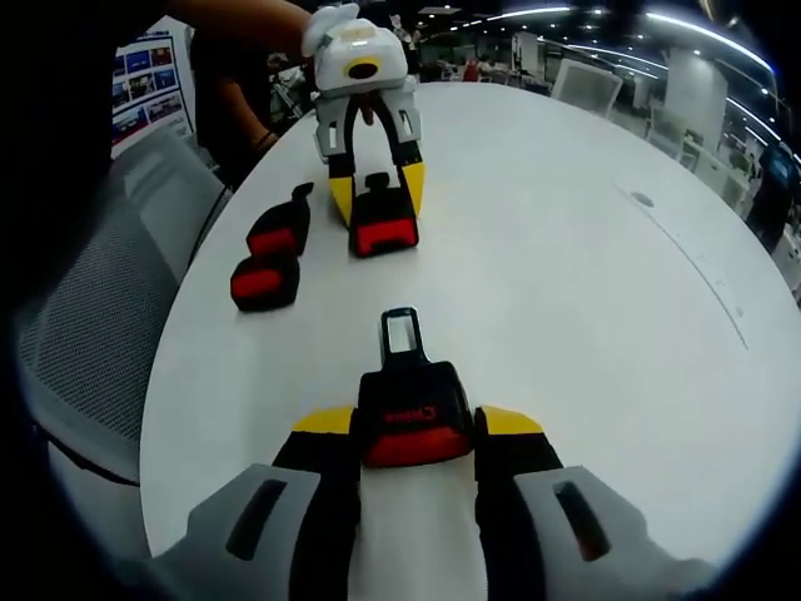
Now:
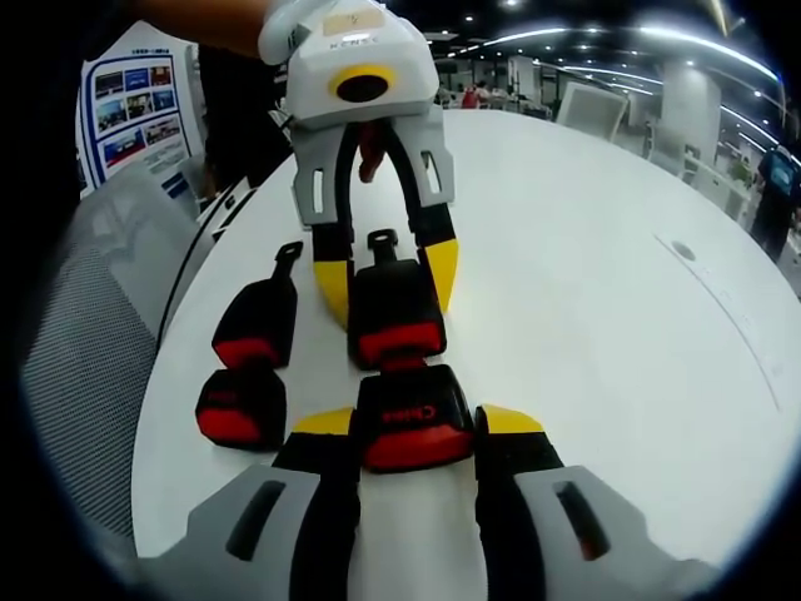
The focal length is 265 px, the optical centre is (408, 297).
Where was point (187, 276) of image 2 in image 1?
[211, 216]
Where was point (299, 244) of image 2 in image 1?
[311, 184]
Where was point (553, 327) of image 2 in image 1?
[501, 232]
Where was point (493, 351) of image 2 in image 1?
[452, 242]
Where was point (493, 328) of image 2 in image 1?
[453, 230]
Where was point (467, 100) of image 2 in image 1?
[469, 73]
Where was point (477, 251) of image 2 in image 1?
[449, 186]
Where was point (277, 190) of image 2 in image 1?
[286, 150]
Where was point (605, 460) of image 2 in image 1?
[541, 320]
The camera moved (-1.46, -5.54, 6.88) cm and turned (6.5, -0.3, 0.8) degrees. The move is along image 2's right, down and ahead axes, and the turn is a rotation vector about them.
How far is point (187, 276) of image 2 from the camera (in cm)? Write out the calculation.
In image 1: (211, 216)
Lens distortion: too large to triangulate
Estimated depth ≈ 25.1 cm
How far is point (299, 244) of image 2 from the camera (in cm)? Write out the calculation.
In image 1: (311, 184)
Lens distortion: too large to triangulate
Estimated depth ≈ 25.3 cm
